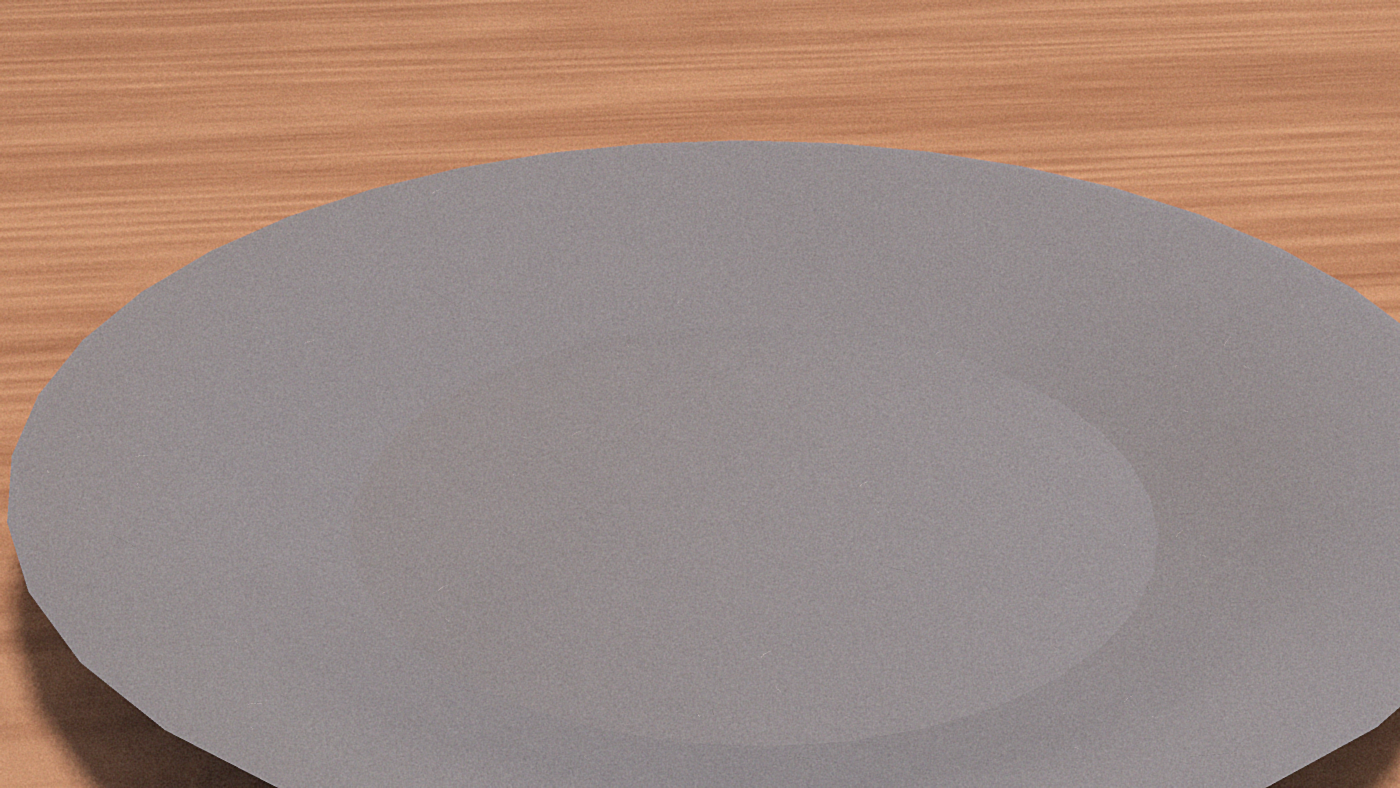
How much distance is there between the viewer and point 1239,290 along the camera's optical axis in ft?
1.165

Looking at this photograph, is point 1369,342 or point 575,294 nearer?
point 1369,342

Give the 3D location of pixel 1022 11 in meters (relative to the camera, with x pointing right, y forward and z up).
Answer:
(0.091, 0.567, 0.108)

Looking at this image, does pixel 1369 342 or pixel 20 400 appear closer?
pixel 1369 342

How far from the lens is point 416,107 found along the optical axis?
49.7cm

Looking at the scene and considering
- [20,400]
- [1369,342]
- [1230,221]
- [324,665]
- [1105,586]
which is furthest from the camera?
[1230,221]

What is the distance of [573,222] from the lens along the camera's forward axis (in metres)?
0.392

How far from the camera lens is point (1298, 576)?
0.285 meters

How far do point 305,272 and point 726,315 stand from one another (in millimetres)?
78

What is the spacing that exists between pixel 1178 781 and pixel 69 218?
29.2cm

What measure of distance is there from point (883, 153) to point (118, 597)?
0.193 metres

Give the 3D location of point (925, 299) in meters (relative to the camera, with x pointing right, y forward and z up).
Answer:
(0.042, 0.378, 0.018)

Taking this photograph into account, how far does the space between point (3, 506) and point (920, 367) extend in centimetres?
15.9

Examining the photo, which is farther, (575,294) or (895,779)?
(575,294)

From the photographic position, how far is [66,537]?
0.913ft

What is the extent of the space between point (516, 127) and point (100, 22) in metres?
0.150

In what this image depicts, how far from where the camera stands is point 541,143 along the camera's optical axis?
0.475 metres

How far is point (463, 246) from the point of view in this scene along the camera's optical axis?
0.382 metres

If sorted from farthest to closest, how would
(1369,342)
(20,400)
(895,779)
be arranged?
(20,400) > (1369,342) > (895,779)

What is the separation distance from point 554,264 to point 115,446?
0.341 feet

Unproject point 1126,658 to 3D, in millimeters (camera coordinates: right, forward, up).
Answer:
(59, 278, -37)

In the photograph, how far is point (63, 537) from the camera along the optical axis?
27.8 centimetres

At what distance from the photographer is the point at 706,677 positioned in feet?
0.912
